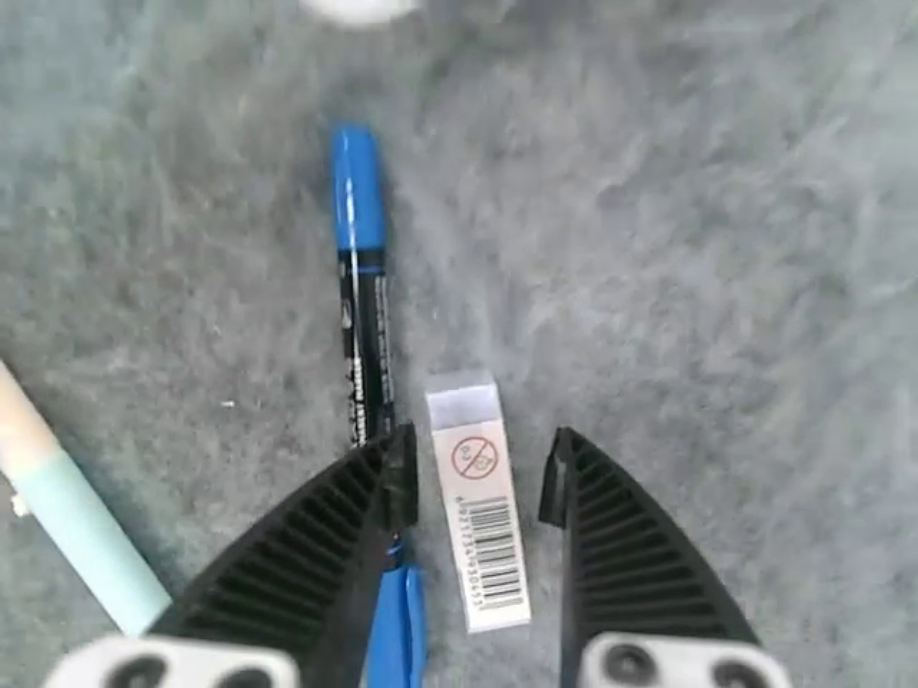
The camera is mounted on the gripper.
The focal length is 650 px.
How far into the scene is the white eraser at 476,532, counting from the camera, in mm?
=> 155 millimetres
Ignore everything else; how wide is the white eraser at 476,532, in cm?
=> 1.7 centimetres
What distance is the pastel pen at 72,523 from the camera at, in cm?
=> 14.9 centimetres
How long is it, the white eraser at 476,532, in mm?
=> 63 millimetres
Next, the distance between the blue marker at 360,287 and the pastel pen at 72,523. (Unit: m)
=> 0.086 metres
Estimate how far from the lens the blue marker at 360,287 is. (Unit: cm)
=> 14.1 centimetres
